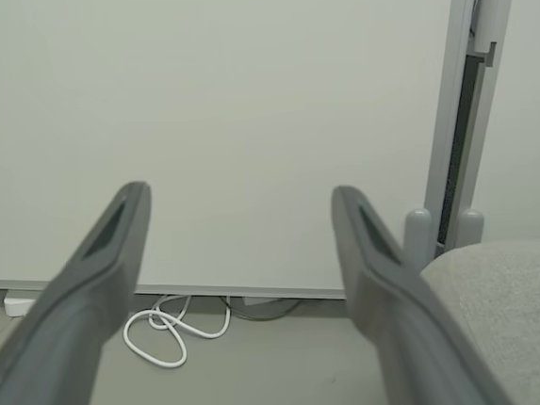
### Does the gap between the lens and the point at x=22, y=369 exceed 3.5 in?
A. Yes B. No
B

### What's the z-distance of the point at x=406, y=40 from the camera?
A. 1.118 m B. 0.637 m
B

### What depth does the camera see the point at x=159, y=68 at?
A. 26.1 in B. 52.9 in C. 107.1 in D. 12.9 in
A

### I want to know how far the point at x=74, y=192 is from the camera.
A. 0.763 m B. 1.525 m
A

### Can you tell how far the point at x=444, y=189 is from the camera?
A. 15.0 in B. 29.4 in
B

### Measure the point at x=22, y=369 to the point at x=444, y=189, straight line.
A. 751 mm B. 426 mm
A

